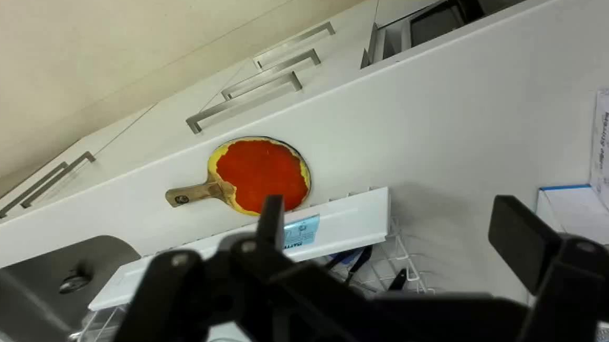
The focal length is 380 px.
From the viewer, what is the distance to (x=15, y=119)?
1.863 metres

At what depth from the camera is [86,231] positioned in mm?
774

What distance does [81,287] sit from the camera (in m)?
0.956

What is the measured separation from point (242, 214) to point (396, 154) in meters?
0.287

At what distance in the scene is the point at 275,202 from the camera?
0.487 ft

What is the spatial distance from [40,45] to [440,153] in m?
1.715

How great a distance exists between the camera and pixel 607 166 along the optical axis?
46.4 cm

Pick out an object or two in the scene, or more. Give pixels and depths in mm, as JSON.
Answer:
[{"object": "sink", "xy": [54, 285], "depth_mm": 1012}]

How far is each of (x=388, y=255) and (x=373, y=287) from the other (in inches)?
3.64

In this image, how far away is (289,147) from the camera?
0.587 m

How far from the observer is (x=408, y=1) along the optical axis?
3.335ft

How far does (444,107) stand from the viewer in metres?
0.498

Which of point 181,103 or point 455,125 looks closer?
point 455,125

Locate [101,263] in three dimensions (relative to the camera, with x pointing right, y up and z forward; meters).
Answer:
(-0.457, -0.209, 0.884)

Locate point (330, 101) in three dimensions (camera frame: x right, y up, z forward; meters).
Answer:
(0.036, 0.095, 0.524)

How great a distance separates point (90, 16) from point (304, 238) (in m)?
1.391

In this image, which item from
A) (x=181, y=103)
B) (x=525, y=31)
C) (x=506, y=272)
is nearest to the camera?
(x=525, y=31)

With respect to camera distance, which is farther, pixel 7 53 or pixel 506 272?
pixel 7 53
